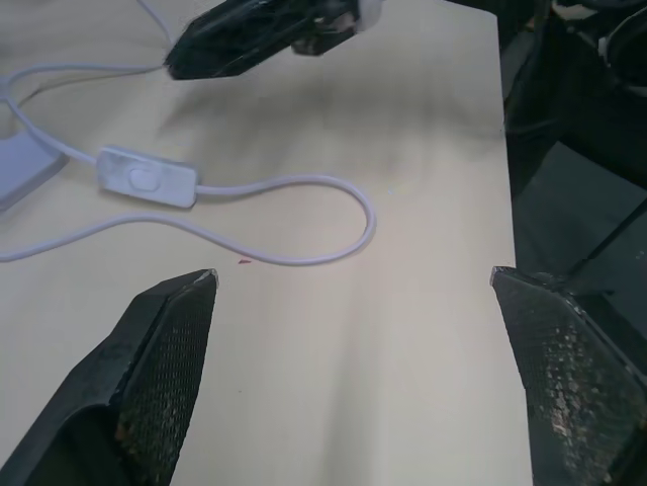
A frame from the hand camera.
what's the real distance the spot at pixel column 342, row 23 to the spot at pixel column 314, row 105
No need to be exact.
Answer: 5 inches
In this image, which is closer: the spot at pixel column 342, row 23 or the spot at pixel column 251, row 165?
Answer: the spot at pixel column 342, row 23
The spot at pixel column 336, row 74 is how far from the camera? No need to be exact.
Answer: 14 inches
